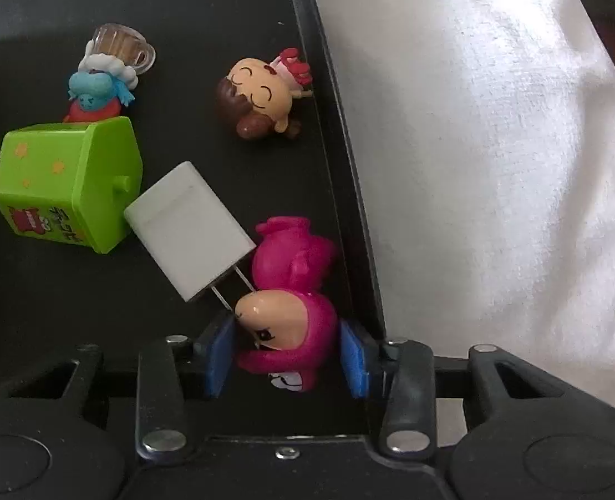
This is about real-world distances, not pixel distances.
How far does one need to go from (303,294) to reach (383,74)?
0.12m

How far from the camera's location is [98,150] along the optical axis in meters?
0.14

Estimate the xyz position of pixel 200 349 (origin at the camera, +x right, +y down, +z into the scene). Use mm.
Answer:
(-26, 25, 99)

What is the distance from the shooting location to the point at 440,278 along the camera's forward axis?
17.1cm

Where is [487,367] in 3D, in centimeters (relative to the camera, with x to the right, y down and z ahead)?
(4.0, 2.6, 8.3)

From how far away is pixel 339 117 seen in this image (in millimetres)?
152

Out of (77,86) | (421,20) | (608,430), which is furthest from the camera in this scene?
(421,20)

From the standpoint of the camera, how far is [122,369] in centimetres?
8.8

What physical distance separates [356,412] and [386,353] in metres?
0.08

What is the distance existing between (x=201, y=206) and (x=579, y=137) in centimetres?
19.0

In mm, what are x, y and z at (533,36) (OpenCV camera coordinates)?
(130, -118, 186)

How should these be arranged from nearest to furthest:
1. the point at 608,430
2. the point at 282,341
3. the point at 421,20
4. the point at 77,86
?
the point at 608,430, the point at 282,341, the point at 77,86, the point at 421,20

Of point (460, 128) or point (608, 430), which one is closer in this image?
point (608, 430)

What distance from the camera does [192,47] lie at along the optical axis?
184 mm

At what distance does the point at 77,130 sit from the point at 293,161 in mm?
92

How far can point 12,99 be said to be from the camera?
17.6 centimetres

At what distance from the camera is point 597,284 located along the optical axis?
0.17m

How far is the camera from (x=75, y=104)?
167 millimetres

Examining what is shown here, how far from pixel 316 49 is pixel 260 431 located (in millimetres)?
167

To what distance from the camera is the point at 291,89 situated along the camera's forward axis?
0.534ft

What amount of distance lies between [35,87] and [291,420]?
214 millimetres

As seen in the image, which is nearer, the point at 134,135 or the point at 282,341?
the point at 282,341

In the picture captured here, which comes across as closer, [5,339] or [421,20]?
[5,339]
